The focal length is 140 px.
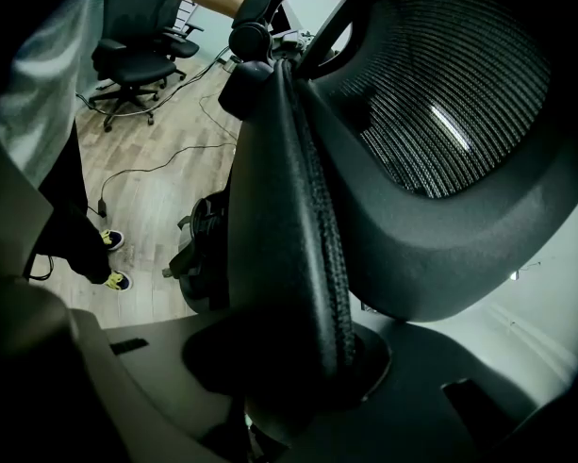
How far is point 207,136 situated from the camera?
44.62 inches

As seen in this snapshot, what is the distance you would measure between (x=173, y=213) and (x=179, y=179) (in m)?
0.281

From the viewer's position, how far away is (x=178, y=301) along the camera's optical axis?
2.237 ft

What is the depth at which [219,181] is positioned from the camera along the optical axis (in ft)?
3.752

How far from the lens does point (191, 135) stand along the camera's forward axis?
39.31 inches

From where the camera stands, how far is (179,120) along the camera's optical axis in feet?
2.986

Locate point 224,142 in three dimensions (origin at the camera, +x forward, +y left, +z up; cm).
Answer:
(127.8, 67.7, 93.8)

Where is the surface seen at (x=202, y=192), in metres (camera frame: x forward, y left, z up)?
(1.003, 0.689, 0.306)

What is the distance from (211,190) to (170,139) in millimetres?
593

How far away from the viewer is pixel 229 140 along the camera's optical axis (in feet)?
4.377

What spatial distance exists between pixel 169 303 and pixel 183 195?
73.3cm

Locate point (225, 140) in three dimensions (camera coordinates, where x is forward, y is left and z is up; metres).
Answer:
(1.295, 0.678, 0.974)

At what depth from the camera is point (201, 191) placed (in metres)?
0.999

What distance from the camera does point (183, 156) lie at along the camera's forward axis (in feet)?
3.022

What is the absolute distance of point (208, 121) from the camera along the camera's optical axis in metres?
1.165
